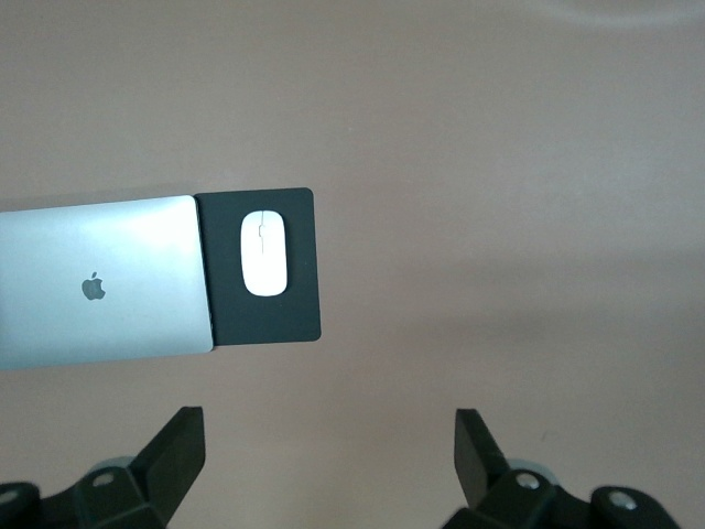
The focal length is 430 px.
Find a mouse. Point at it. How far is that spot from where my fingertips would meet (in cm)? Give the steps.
Where the fingertips would meet: pixel (329, 430), depth ≈ 16.4 cm
Mouse: pixel (266, 254), depth ≈ 56.9 cm
Ahead = object depth − fingertip depth = 56.9 − 16.4 = 40.5 cm
Right of the fingertips ≈ -10.9 cm
Down from the fingertips ≈ -8.2 cm
Distance = √(ahead² + right² + down²) = √(40.5² + (-10.9)² + (-8.2)²) = 42.7 cm
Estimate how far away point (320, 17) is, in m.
0.549
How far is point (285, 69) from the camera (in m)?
0.555
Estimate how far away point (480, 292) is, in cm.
58.8
